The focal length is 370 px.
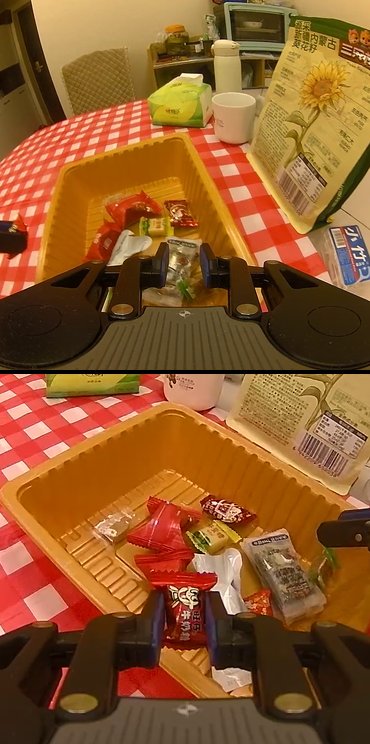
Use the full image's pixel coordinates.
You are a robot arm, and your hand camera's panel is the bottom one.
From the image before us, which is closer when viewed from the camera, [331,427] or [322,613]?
[322,613]

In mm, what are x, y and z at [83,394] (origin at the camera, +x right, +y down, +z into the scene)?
(-143, -225, 459)

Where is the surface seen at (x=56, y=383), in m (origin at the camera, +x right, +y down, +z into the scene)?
(-0.176, -0.233, 0.433)

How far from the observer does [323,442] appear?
39.4 centimetres

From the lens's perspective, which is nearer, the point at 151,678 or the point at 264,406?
the point at 151,678

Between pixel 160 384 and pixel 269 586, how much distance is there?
0.362m

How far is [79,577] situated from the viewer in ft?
0.739

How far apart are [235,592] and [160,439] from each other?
185 mm

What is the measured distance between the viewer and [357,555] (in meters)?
0.307

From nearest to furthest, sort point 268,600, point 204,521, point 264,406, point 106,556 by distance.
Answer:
point 268,600
point 106,556
point 204,521
point 264,406

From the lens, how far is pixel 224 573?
0.958 feet

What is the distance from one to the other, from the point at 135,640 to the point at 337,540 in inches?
7.47

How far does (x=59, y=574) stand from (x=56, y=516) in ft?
0.167

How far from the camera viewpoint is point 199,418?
353 millimetres

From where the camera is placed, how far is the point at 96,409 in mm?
449

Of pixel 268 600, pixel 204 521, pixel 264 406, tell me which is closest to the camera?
pixel 268 600

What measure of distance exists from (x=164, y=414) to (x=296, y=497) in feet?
0.523

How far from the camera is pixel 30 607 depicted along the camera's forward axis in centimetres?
27.5

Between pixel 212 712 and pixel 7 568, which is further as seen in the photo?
pixel 7 568

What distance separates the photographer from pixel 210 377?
427mm

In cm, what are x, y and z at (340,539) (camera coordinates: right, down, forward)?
(10.8, -1.1, 23.9)

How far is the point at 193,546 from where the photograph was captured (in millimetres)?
325

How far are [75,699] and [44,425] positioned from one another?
0.431 m
